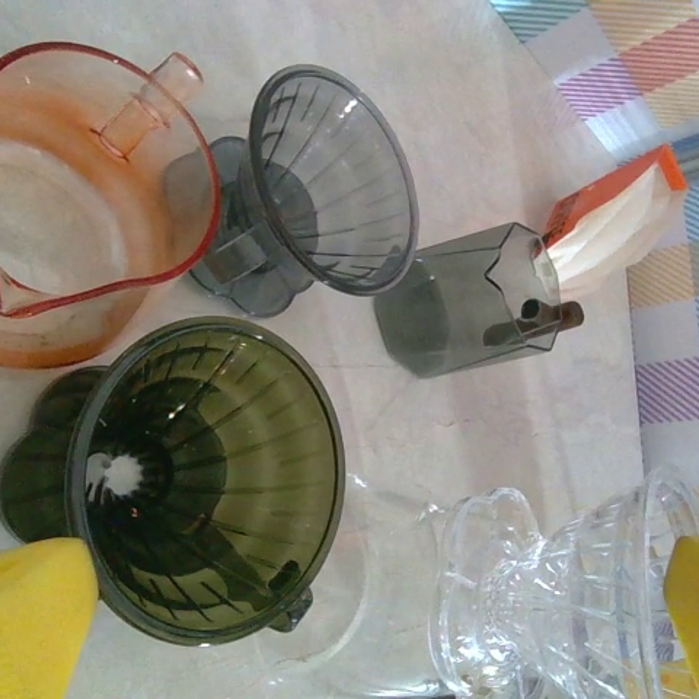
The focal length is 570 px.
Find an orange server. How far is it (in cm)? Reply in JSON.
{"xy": [63, 219], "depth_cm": 24.2}
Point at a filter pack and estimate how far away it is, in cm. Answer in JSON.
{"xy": [613, 230], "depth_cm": 55.1}
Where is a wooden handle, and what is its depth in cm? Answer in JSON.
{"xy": [570, 315], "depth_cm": 41.0}
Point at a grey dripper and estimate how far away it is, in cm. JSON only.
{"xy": [325, 182], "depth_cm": 30.4}
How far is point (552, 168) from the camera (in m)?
0.673
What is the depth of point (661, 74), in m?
0.705
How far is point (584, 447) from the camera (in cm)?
61.7
